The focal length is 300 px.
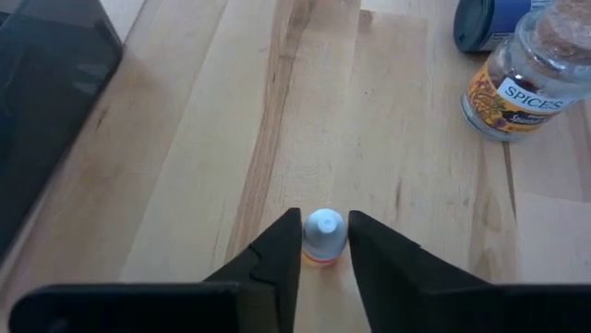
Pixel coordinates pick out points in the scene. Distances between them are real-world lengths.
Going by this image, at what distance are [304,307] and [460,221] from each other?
0.272 feet

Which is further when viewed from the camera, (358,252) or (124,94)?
(124,94)

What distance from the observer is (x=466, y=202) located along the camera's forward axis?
0.14 metres

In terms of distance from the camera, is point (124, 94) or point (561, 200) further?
point (124, 94)

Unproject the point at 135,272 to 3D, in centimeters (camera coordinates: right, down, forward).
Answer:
(-7.3, 4.6, 13.3)

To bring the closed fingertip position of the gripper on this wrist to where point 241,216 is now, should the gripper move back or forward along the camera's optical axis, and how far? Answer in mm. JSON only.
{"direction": "forward", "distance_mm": 33}

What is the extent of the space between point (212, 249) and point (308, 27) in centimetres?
14.5

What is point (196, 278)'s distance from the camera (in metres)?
0.13

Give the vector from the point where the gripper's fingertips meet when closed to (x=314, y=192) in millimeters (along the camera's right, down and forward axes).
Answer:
(-2, -8, 37)

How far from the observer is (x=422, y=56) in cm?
18.0

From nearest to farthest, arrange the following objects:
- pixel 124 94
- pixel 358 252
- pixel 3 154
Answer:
pixel 358 252 < pixel 3 154 < pixel 124 94

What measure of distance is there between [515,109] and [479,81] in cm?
2.4

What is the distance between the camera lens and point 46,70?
0.13 metres

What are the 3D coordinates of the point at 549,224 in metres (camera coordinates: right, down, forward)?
(0.119, 0.026, 0.140)

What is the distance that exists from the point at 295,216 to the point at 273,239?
1.9 cm

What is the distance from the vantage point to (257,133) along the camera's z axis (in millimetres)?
160

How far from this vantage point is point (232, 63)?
0.18 meters

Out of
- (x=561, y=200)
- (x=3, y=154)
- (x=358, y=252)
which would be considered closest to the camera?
(x=358, y=252)

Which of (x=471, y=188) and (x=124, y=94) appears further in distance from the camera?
(x=124, y=94)

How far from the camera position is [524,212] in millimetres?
142

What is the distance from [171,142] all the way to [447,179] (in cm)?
14.4

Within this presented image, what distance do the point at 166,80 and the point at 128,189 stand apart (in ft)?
0.22

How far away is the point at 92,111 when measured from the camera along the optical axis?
16.6cm

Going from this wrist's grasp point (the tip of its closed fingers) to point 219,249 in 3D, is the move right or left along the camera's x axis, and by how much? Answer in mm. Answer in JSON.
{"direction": "left", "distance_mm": 46}

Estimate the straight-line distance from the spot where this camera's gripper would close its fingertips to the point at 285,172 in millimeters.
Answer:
48

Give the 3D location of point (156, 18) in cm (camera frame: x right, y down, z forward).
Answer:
(-9.3, -9.8, 19.4)

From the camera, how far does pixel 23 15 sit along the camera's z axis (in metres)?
0.12
